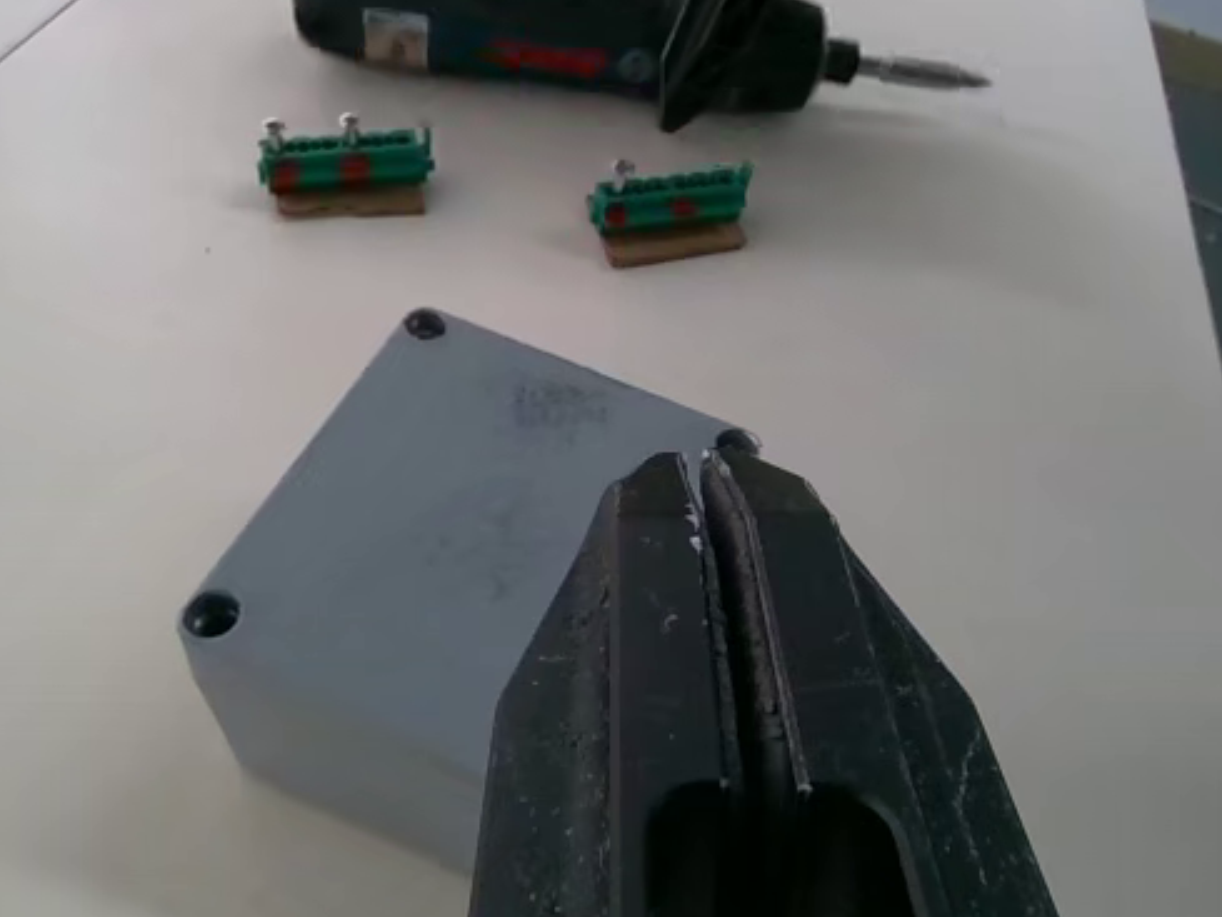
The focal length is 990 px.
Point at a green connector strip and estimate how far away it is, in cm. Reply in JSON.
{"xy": [703, 196], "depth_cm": 26.4}
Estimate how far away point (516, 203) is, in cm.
27.8
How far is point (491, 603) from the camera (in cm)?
14.1
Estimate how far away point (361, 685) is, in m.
0.131
